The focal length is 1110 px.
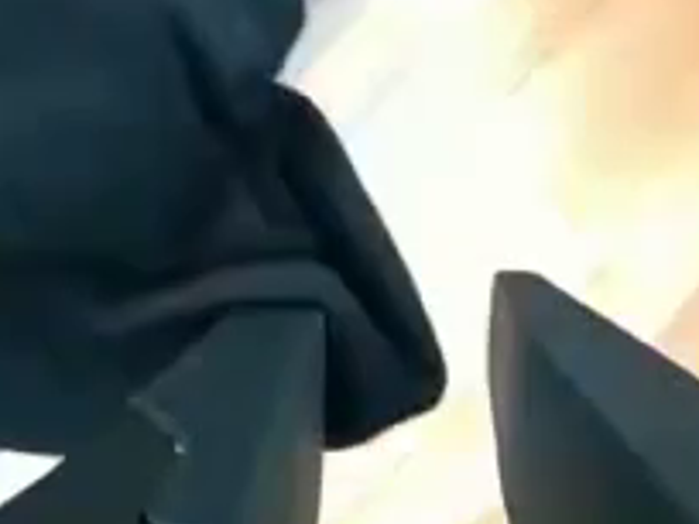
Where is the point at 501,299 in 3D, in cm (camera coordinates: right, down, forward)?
(1.4, 0.3, 10.1)

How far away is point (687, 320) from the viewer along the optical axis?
302 millimetres

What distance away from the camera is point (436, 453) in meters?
0.305

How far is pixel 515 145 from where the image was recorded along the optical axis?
0.280 meters

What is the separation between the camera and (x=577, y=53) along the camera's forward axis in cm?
27.5

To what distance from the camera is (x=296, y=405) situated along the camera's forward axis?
3.05 inches

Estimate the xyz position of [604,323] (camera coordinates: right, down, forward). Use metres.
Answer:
(0.021, 0.005, 0.093)

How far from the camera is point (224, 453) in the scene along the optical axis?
0.070 m

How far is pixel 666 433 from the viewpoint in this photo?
7.4cm

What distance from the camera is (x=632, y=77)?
0.914ft

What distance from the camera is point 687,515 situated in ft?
0.213
